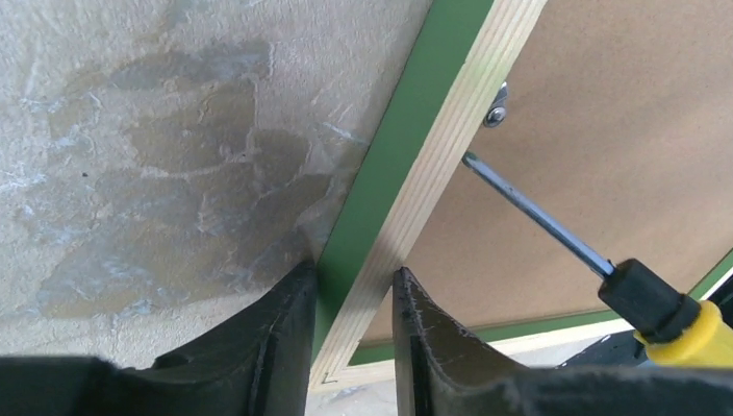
A string stretched from pixel (476,325) to pixel (505,154) would measure 9.9 cm.
From where the picture was taken, pixel (615,188) is about 18.8 cm away.
In the comparison between pixel (476,325) and pixel (682,337), the closer to the camera is pixel (682,337).
Measured from the camera, pixel (90,322) is 12.6 cm away.
In this image, the depth of pixel (533,307) is roughly 22.3 cm.
Seen from the camera, pixel (350,189) lies at a depth of 13.6 cm.
The distance from the camera to pixel (505,154) comes out to 14.4 cm.
The real-world distance between pixel (350,189) and pixel (90,322) is approximately 8.2 cm.
